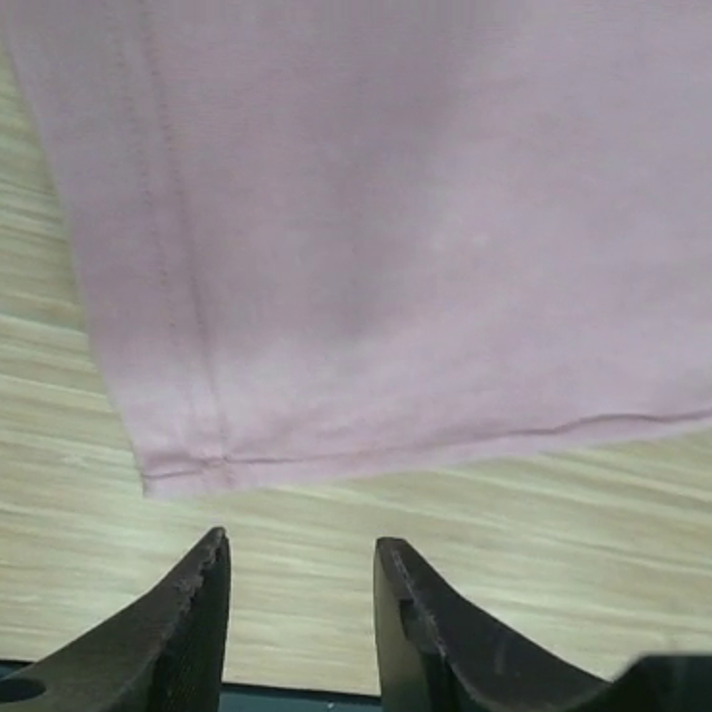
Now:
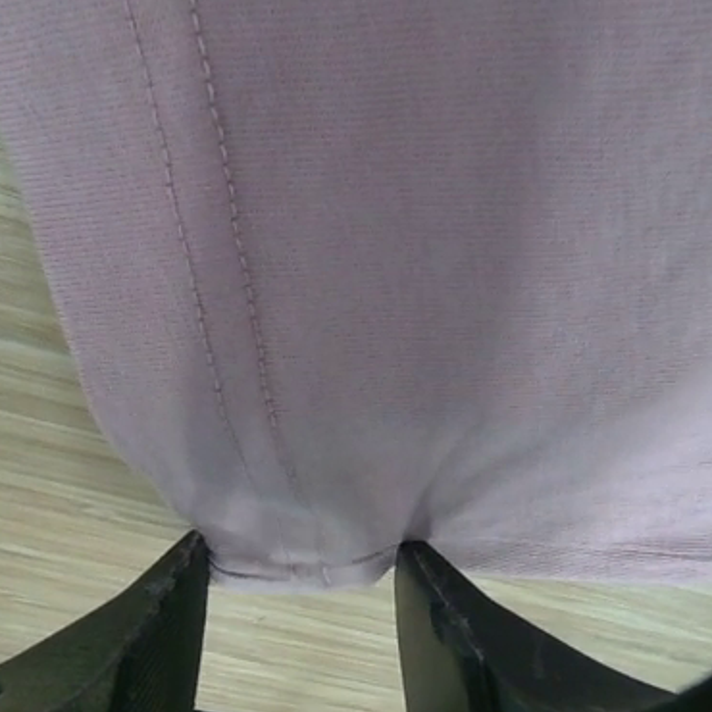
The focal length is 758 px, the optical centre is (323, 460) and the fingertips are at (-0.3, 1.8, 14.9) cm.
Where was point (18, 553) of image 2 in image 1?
[2, 510]
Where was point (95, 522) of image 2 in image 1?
[67, 470]
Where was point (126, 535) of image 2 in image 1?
[89, 480]
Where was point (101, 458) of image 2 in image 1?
[82, 411]
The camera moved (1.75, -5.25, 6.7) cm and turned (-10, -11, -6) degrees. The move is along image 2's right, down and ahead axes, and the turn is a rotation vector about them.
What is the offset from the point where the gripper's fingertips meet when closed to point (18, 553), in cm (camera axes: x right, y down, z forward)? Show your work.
In image 1: (2, 510)
Lens distortion: small
With the camera's turn undone = (2, 510) rotated by (10, 11, 6) degrees = (165, 353)
Shift in y = 353 - 553 = -200 px
Pixels from centre = 353 - 460 = -107 px
Depth = (focal length × move down - pixels from centre × move ahead) / shift = (758 × (-5.25) - (-107) × 6.7) / (-200) = (-3979.5 - (-716.9)) / (-200) = -3262.6 / (-200) = 16.3 cm
Right of the camera = (x - centre x) × depth / focal length = (18 - 323) × 16.3 / 758 = -6.6 cm
Down from the camera = (y - centre y) × depth / focal length = (553 - 460) × 16.3 / 758 = 2.0 cm
Offset = (right, down, depth) - fingertips = (-6.6, 2.0, 16.3) - (-0.3, 1.8, 14.9) = (-6.3, 0.2, 1.4) cm
Is that point where the fingertips would close? no
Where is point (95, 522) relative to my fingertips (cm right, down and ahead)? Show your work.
In image 1: (67, 470)
Lens distortion: small
With the camera's turn undone = (67, 470) rotated by (10, 11, 6) degrees = (226, 320)
Shift in y = 320 - 522 = -202 px
Pixels from centre = 320 - 460 = -140 px
Depth = (focal length × move down - pixels from centre × move ahead) / shift = (758 × (-5.25) - (-140) × 6.7) / (-202) = (-3979.5 - (-938)) / (-202) = -3041.5 / (-202) = 15.1 cm
Right of the camera = (x - centre x) × depth / focal length = (95 - 323) × 15.1 / 758 = -4.5 cm
Down from the camera = (y - centre y) × depth / focal length = (522 - 460) × 15.1 / 758 = 1.2 cm
Offset = (right, down, depth) - fingertips = (-4.5, 1.2, 15.1) - (-0.3, 1.8, 14.9) = (-4.2, -0.6, 0.2) cm
Is that point where the fingertips would close? maybe
